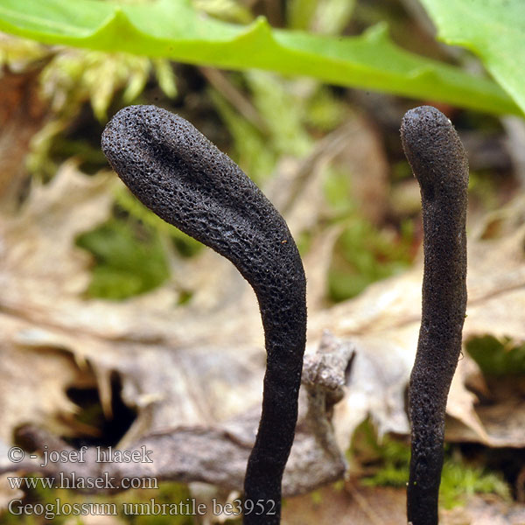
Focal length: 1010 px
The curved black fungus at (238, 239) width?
0.6 cm

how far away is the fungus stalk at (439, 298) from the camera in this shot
9.5 cm

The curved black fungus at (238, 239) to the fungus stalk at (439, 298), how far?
2.0 cm

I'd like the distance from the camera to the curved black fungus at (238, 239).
9.4 cm

